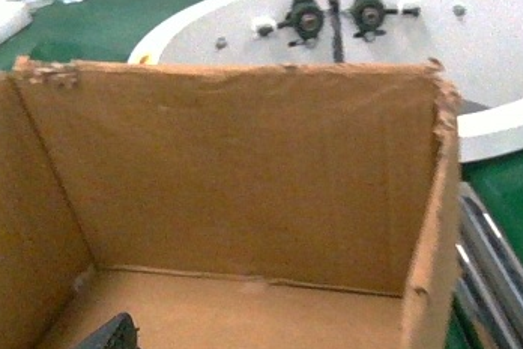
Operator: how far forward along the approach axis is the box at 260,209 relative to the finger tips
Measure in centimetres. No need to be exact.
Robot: ~31 centimetres.
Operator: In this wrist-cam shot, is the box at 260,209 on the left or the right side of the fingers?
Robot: Left.
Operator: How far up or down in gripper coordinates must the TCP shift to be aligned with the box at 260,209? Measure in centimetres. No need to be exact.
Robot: Down 17 centimetres.
